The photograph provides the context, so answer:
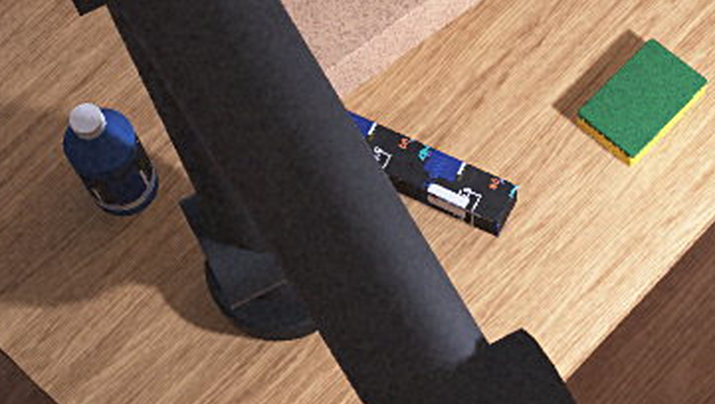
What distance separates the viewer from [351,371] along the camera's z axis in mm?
837

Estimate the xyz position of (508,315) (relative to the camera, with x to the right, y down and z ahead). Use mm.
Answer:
(145, 109, 1399)

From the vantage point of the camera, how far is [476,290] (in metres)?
1.413

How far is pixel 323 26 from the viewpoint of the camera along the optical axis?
146.5 centimetres

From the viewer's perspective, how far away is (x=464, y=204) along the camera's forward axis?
55.45 inches

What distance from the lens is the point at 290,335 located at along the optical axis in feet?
4.570

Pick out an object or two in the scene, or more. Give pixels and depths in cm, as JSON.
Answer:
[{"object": "sponge", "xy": [640, 101], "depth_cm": 144.8}, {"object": "bottle", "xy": [109, 159], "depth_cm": 138.0}]

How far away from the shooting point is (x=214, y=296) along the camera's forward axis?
1.399 m

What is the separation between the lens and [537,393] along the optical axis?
0.812 metres

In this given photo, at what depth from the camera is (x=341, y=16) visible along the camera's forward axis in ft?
4.817
